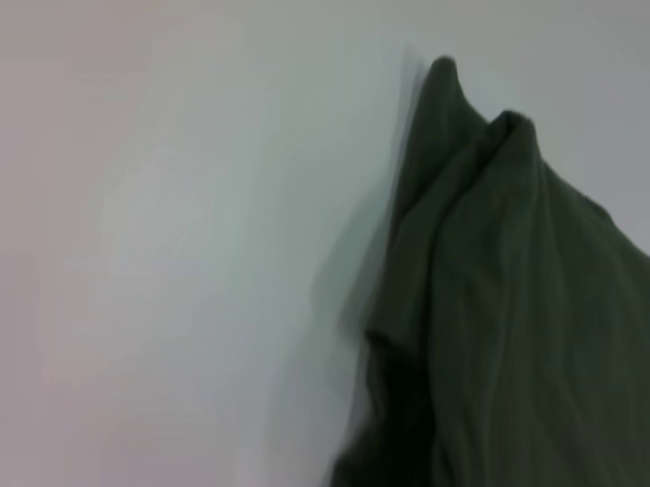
Pixel (535,73) is at a depth of 15.1 inches.
Looking at pixel (587,421) and pixel (569,164), the camera sits closer to pixel (587,421).
Out of pixel (526,205) and pixel (90,407), closest to the camera is pixel (90,407).
Measured from the camera, pixel (342,296) is 8.9 inches away.
Between pixel (535,73) and pixel (342,296), the distance is 9.3 inches.
